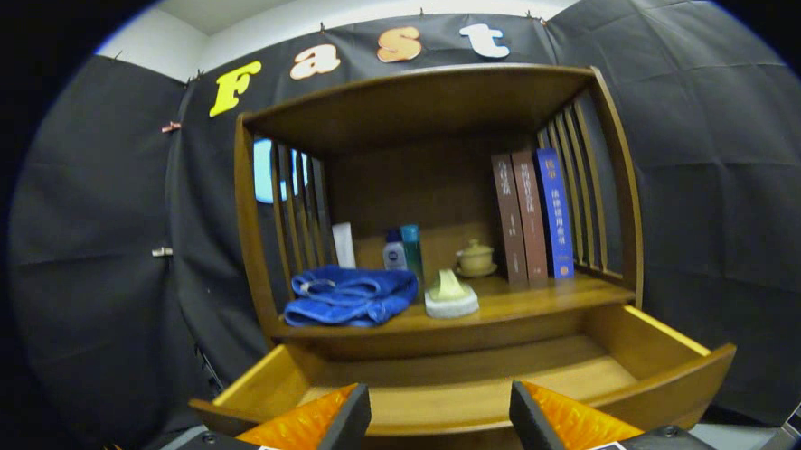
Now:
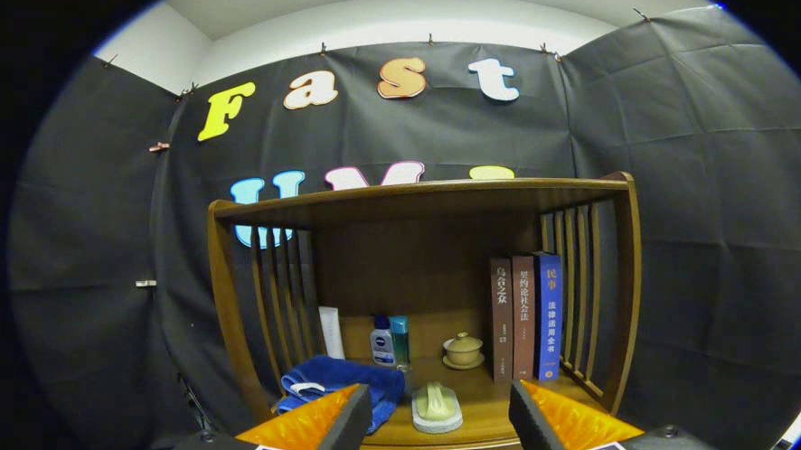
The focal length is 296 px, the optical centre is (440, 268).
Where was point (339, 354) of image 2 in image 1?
[351, 266]
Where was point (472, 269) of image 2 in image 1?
[478, 183]
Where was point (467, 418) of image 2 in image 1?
[485, 305]
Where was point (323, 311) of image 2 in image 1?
[336, 230]
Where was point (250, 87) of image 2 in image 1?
[256, 65]
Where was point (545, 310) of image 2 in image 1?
[550, 199]
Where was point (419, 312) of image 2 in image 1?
[429, 227]
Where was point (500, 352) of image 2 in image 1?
[511, 247]
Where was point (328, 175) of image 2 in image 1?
hidden
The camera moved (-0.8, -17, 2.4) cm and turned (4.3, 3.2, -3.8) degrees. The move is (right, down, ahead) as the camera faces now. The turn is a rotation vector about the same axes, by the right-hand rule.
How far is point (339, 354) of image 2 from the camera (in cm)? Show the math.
In image 1: (351, 266)
Lens distortion: too large to triangulate
Depth ≈ 59.3 cm
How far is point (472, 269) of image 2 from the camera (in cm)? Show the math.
In image 1: (478, 183)
Lens distortion: too large to triangulate
Depth ≈ 65.9 cm
